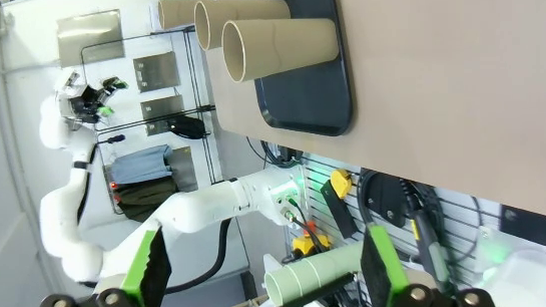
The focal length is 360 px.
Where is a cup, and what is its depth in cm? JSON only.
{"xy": [260, 49], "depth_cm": 45.7}
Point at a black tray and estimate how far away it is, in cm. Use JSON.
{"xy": [308, 99], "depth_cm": 64.6}
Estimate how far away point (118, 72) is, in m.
4.07
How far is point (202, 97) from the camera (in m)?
4.47
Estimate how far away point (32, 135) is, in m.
3.75
